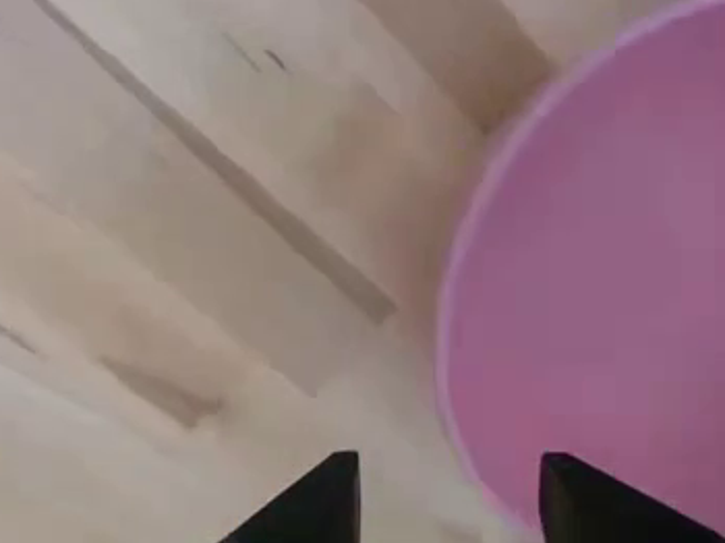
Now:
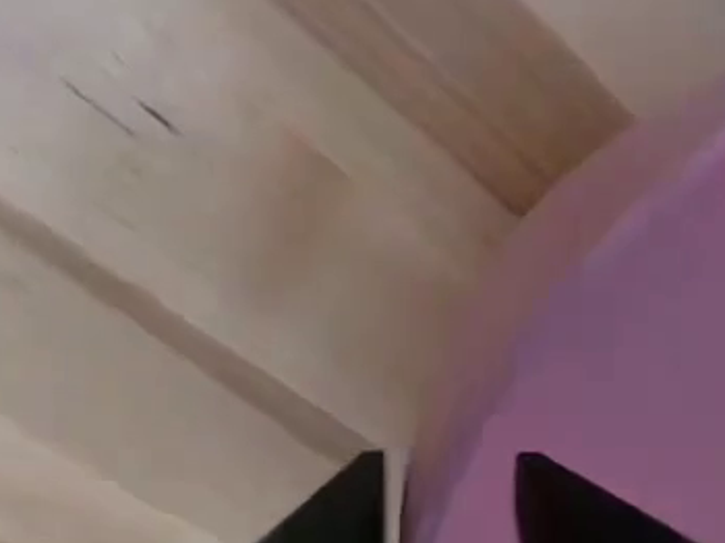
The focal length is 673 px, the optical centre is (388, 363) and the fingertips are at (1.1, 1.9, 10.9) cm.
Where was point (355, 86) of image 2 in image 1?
[395, 47]
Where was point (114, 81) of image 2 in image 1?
[252, 32]
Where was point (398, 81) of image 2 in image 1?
[421, 45]
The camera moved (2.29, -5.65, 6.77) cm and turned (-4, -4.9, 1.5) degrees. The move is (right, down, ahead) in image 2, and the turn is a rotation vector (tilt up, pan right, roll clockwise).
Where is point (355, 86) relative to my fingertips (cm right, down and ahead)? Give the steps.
Same point in image 1: (395, 47)
Lens distortion: small
Without the rotation = (395, 47) rotated by (4, 4.9, -1.5) degrees = (445, -15)
Disparity in y = -15 − 86 = -101 px
Pixels from centre = -15 − 363 = -378 px
Depth = (focal length × move down − pixels from centre × move ahead) / disparity = (673 × (-5.65) − (-378) × 6.77) / (-101) = (-3802.45 − (-2559.06)) / (-101) = -1243.39 / (-101) = 12.3 cm
Right of the camera = (x − centre x) × depth / focal length = (355 − 388) × 12.3 / 673 = -0.6 cm
Down from the camera = (y − centre y) × depth / focal length = (86 − 363) × 12.3 / 673 = -5.1 cm
Offset = (right, down, depth) − fingertips = (-0.6, -5.1, 12.3) − (1.1, 1.9, 10.9) = (-1.7, -7.0, 1.4) cm
Would closing now pinch that exact spot? no
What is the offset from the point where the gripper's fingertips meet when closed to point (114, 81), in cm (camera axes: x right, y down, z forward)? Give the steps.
Same point in image 1: (252, 32)
Lens distortion: small
Without the rotation = (252, 32) rotated by (4, 4.9, -1.5) degrees = (298, -20)
Disparity in x = 298 − 114 = 184 px
Pixels from centre = 298 − 388 = -90 px
Depth = (focal length × move right − pixels from centre × move ahead) / disparity = (673 × 2.29 − (-90) × 6.77) / 184 = (1541.17 − (-609.3)) / 184 = 2150.47 / 184 = 11.7 cm
Right of the camera = (x − centre x) × depth / focal length = (114 − 388) × 11.7 / 673 = -4.8 cm
Down from the camera = (y − centre y) × depth / focal length = (81 − 363) × 11.7 / 673 = -4.9 cm
Offset = (right, down, depth) − fingertips = (-4.8, -4.9, 11.7) − (1.1, 1.9, 10.9) = (-5.9, -6.8, 0.8) cm
Would closing now pinch that exact spot? no
